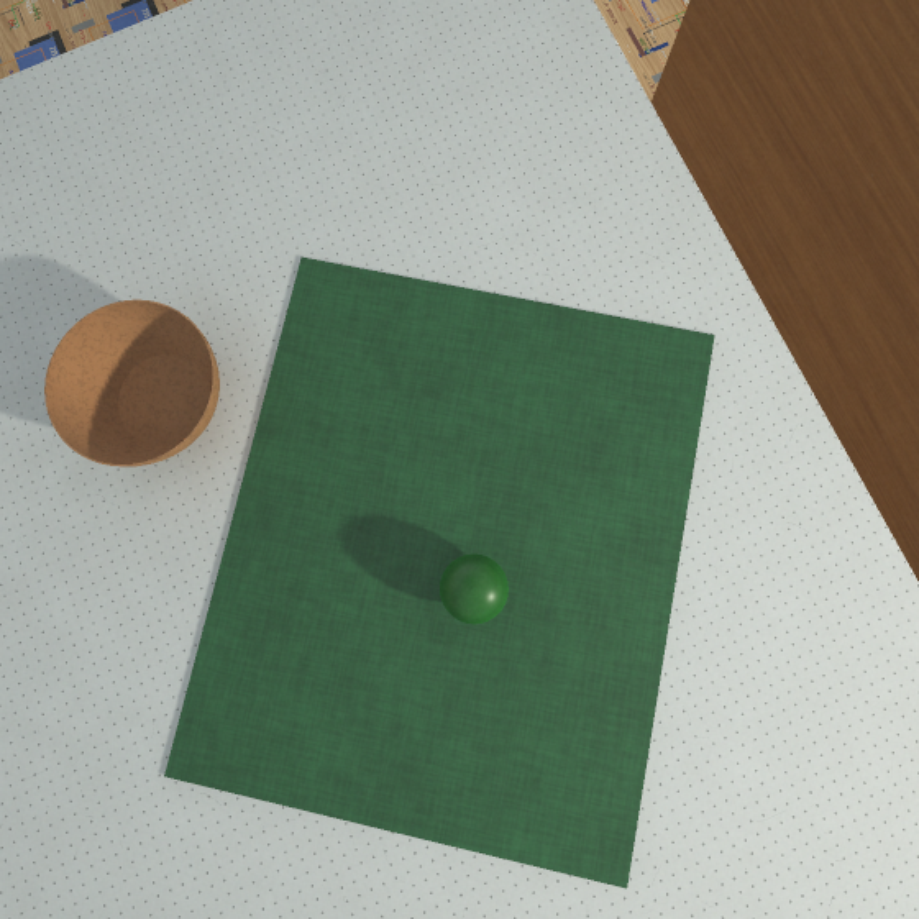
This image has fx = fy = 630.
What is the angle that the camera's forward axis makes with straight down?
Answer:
About 9 deg.
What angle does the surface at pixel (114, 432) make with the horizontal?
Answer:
About 55 deg.
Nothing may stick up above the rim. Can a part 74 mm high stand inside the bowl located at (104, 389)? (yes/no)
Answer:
No.
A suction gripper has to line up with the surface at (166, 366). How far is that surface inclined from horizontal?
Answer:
About 0 deg.
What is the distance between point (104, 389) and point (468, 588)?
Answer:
About 283 mm.
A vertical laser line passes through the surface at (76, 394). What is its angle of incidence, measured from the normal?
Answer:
About 66 deg.
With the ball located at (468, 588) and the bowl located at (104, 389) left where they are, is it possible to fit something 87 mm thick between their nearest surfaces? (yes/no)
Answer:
Yes.
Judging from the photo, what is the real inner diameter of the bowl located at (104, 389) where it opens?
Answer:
About 105 mm.
